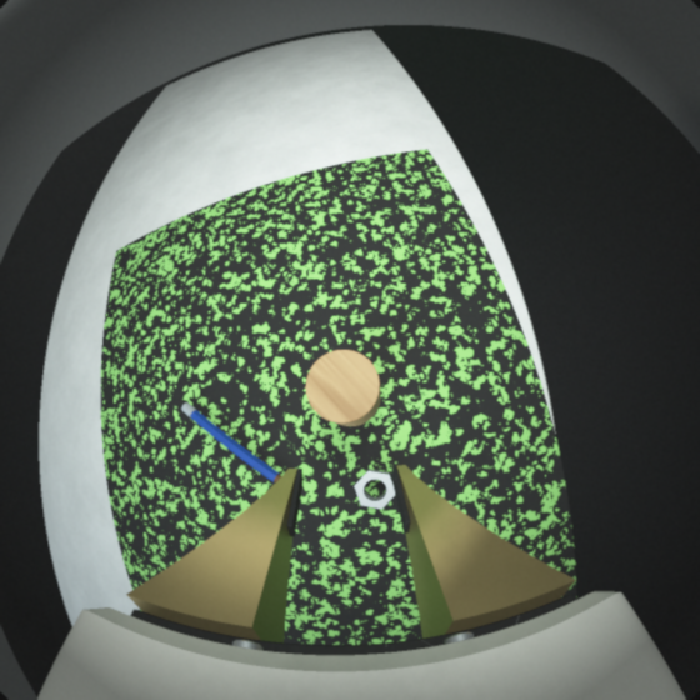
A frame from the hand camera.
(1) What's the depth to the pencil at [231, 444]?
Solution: 0.221 metres.
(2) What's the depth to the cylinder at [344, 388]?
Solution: 0.181 metres.
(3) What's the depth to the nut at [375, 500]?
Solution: 0.196 metres.
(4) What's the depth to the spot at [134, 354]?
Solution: 0.267 metres.
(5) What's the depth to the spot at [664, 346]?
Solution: 0.886 metres.
